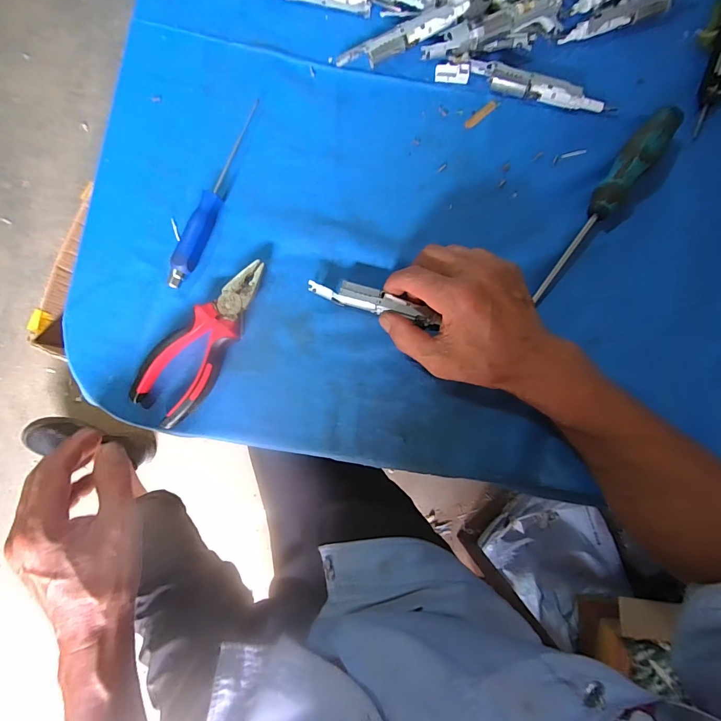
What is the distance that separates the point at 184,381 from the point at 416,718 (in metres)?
0.314

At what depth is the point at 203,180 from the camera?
1.180 feet

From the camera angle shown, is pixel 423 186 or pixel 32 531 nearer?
pixel 32 531

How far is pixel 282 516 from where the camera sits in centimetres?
49.5

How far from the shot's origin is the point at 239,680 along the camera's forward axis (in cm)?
45.1

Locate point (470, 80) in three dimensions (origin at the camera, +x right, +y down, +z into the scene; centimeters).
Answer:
(10.3, -26.6, 36.6)

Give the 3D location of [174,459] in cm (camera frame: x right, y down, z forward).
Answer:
(-46.5, 24.5, 96.5)

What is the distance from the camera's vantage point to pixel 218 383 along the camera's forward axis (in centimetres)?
34.3

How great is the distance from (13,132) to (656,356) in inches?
57.89

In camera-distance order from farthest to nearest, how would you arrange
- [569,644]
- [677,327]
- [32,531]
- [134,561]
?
[569,644], [677,327], [134,561], [32,531]

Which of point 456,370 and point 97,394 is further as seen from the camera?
point 97,394

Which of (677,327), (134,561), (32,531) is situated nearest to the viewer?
(32,531)

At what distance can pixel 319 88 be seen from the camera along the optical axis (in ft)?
1.204

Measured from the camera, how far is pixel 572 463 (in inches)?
13.08

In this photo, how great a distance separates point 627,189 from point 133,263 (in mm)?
441

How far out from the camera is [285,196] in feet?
1.182

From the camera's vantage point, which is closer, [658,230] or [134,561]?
[134,561]

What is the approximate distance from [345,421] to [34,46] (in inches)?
57.27

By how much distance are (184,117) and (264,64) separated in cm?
9.3

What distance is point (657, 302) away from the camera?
1.122ft

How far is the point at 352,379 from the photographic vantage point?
34.0 cm

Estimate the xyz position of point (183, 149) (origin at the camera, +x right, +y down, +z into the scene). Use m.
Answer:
(-0.167, -0.200, 0.360)

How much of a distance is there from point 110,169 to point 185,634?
0.580 meters
